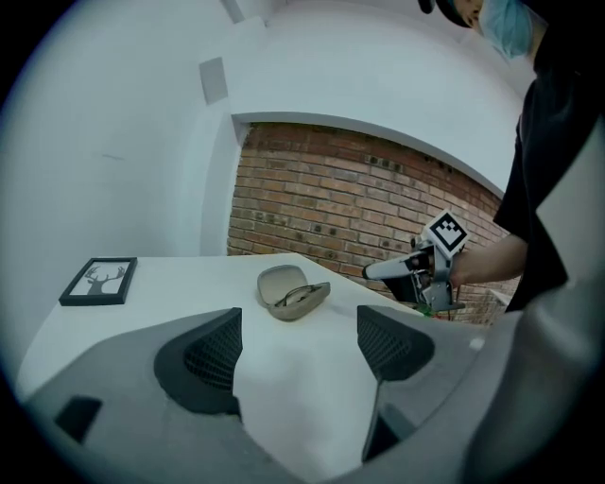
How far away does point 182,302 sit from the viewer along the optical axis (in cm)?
22.3

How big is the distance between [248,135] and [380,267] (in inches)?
36.75

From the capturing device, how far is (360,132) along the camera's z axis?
628 millimetres

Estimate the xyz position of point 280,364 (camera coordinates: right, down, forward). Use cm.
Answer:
(-3.3, 18.0, 16.7)

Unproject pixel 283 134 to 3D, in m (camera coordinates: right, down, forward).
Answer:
(-0.108, -0.582, 0.677)

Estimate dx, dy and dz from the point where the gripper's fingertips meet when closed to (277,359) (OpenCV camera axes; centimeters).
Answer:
(-4.6, 12.4, 6.4)

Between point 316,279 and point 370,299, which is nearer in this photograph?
point 370,299

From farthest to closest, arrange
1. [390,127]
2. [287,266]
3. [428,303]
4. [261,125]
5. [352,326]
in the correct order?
[261,125], [390,127], [287,266], [352,326], [428,303]

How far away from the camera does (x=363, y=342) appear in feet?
0.249

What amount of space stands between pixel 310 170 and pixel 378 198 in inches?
14.83

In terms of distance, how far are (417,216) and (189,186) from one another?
1.171 meters

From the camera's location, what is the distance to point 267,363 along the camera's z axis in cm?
16.5

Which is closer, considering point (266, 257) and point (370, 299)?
point (370, 299)

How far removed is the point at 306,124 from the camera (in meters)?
0.654

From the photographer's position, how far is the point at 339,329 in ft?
0.854

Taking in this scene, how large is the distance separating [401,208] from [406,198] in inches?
2.55

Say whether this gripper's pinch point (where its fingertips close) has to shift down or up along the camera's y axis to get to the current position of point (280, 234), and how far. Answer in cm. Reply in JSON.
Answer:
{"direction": "up", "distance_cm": 8.3}

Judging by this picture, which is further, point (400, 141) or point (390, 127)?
point (400, 141)

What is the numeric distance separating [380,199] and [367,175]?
0.143m

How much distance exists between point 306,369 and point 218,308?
19.8cm

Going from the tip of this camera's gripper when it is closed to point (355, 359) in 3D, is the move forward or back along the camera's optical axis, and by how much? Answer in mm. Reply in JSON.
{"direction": "forward", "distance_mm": 80}

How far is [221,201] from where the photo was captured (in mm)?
694

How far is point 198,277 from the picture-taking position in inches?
12.84

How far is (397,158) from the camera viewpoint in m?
0.623

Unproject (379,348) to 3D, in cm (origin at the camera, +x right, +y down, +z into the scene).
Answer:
(4.1, 5.8, 6.0)

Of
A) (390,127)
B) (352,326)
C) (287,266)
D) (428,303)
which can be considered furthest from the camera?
(390,127)

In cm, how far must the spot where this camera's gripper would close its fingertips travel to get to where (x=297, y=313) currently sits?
16.4
